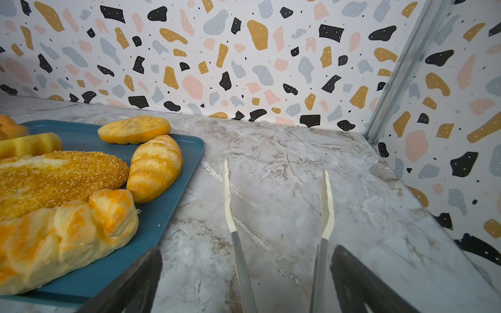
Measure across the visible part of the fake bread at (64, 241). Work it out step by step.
Actual size ≈ 5.8 cm
Edges: (54, 208), (73, 269)
Size in pixels = √((73 − 54)² + (269 − 208)²) = 64 px
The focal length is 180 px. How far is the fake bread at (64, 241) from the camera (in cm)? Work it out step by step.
Distance = focal length × actual size ÷ size in pixels = 180 × 5.8 ÷ 64 = 16.3 cm
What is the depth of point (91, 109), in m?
0.46
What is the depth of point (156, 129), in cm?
31.5
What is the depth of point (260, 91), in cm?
47.2
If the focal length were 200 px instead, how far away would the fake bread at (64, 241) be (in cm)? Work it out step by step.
Distance = focal length × actual size ÷ size in pixels = 200 × 5.8 ÷ 64 = 18.1 cm
